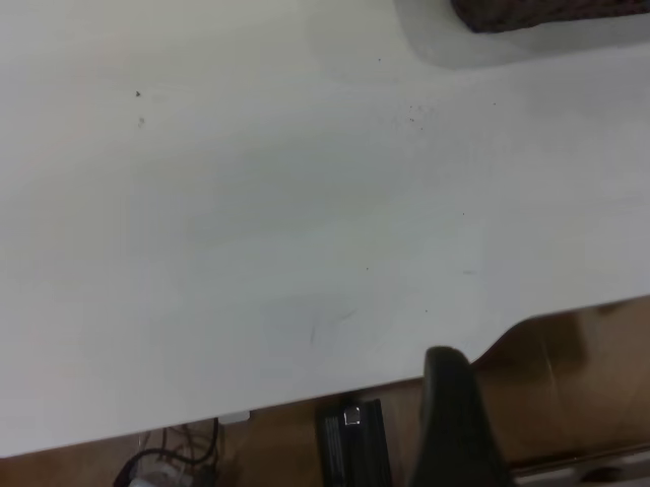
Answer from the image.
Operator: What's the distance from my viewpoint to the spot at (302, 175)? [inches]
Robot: 16.9 inches
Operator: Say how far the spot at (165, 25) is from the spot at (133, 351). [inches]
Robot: 9.3 inches
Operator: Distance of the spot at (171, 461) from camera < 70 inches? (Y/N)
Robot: Y
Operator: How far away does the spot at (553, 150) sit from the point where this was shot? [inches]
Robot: 17.2 inches
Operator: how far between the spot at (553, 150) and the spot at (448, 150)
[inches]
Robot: 2.9 inches
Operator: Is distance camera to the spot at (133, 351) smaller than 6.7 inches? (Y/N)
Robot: N
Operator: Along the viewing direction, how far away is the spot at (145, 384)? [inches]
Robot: 15.6 inches
